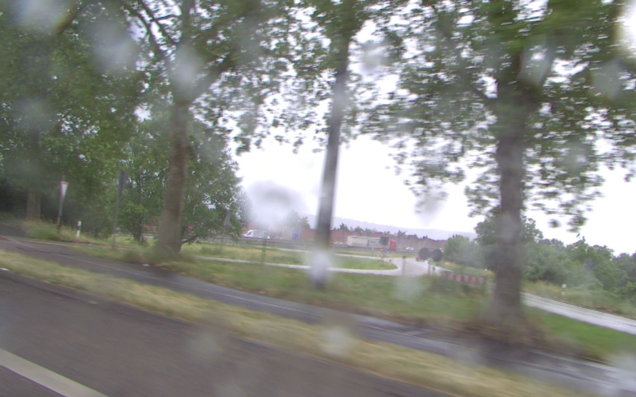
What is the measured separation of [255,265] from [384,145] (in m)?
14.3

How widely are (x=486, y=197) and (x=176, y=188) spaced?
10.3m

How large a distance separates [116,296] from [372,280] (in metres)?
15.4

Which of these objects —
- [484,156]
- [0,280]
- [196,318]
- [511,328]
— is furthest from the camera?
[484,156]

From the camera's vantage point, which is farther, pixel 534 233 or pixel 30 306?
pixel 534 233

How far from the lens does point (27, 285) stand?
9.74m

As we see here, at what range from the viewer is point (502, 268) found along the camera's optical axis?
944 cm

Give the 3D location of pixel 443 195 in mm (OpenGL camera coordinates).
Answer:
(3780, 105, -14631)

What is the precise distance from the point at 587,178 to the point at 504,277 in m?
3.03

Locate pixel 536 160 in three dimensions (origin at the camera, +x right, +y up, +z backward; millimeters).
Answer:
(7396, 1259, -16198)

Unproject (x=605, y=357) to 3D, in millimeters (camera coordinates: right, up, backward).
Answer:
(5097, -2692, -8021)

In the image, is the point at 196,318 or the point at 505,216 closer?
the point at 196,318

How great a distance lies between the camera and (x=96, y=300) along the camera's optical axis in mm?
8691

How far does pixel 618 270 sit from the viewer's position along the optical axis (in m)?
50.9

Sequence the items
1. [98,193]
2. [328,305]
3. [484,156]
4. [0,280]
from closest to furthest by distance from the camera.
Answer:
1. [0,280]
2. [328,305]
3. [484,156]
4. [98,193]

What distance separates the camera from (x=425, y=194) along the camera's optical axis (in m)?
14.1

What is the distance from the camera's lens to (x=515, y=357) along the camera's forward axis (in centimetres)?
759

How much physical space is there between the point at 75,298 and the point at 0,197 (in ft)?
123

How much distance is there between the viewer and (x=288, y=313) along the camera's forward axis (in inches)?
372

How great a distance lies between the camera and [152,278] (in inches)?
506

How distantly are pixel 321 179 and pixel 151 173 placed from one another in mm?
62671

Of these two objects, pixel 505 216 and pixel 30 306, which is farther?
pixel 505 216

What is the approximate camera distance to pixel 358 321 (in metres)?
9.51
